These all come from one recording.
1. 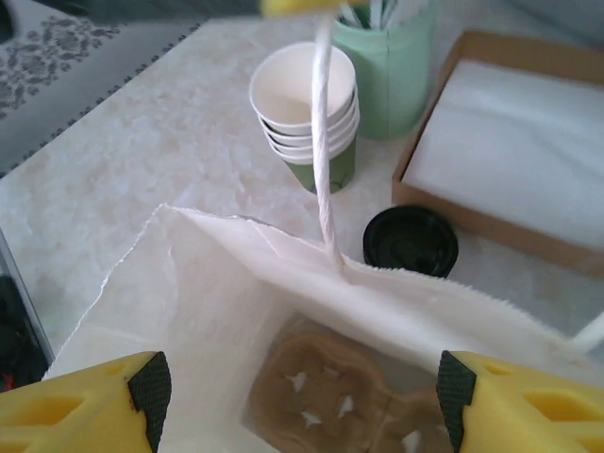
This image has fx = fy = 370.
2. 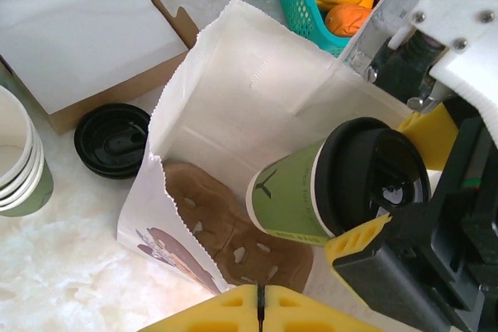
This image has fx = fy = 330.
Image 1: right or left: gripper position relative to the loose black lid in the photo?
left
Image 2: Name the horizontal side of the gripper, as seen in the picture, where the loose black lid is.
left
